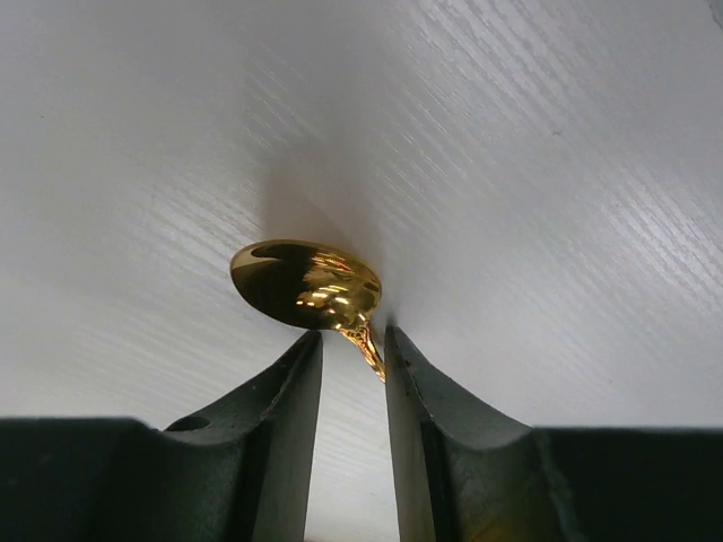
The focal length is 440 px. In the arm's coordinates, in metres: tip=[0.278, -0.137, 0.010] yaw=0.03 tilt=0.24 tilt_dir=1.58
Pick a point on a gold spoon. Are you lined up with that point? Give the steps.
Gold spoon: pixel (305, 282)
Going straight down, the gripper lands at: (350, 334)
Error right in the picture ≈ -0.012 m
Error up in the picture ≈ 0.029 m
Picture right, in the arm's axes = (cos(yaw), sin(yaw)) = (cos(0.03), sin(0.03)) = (1.000, 0.030)
Picture up, in the arm's axes = (-sin(yaw), cos(yaw)) = (-0.030, 1.000)
Move = error right * picture right + error up * picture up = -0.012 * (1.000, 0.030) + 0.029 * (-0.030, 1.000) = (-0.013, 0.029) m
New position = tip + move = (0.278, -0.137) + (-0.013, 0.029) = (0.265, -0.108) m
Distance to move = sqrt((-0.013)^2 + 0.029^2) = 0.032 m
Lined up (within 0.02 m)? 0.032 >= 0.02, so no
